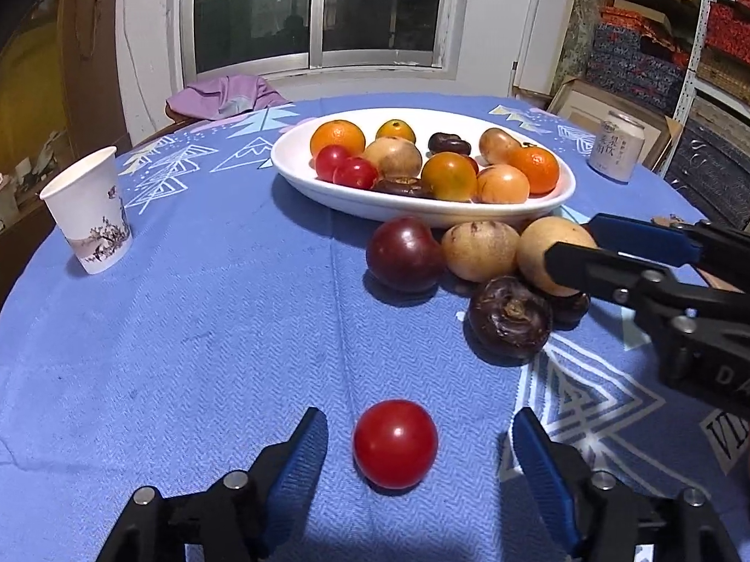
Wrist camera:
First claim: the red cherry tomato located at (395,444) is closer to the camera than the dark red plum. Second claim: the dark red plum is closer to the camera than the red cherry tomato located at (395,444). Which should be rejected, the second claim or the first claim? the second claim
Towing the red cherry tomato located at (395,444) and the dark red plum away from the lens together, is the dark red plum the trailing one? no
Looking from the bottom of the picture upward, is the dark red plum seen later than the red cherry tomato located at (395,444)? yes
